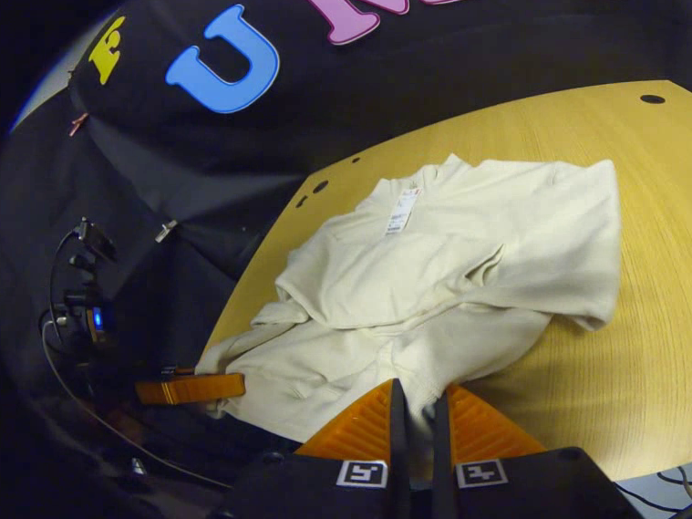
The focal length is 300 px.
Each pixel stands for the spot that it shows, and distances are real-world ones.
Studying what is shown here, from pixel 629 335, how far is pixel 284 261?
23.80 inches

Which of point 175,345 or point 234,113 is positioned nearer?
point 234,113

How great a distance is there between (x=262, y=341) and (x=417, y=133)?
640 mm

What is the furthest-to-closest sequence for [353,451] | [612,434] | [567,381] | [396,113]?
[396,113] → [567,381] → [612,434] → [353,451]

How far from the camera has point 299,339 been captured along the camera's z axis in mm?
336

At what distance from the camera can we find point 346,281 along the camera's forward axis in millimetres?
374

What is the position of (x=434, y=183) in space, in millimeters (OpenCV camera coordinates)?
(143, -144, 455)

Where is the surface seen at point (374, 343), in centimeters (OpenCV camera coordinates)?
(2.6, 9.7, 28.5)

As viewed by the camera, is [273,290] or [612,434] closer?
[612,434]

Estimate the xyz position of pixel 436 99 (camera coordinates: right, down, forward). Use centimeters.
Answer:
(18.0, -40.7, 54.0)

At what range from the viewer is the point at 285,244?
26.81 inches

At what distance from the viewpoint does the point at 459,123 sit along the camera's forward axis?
0.582 metres

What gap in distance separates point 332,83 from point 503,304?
1.892 feet

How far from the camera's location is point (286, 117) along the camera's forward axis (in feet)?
1.964

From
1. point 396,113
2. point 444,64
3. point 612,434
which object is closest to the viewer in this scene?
point 612,434

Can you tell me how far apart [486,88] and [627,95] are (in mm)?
331

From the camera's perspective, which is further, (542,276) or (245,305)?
(245,305)

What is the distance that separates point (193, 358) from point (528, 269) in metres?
1.074

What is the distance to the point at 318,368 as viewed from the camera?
290mm

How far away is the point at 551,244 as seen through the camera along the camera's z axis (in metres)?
0.229

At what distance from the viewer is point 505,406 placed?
184 mm

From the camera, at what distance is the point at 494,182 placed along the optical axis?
1.178 ft

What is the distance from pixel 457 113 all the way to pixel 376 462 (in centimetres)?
72.1
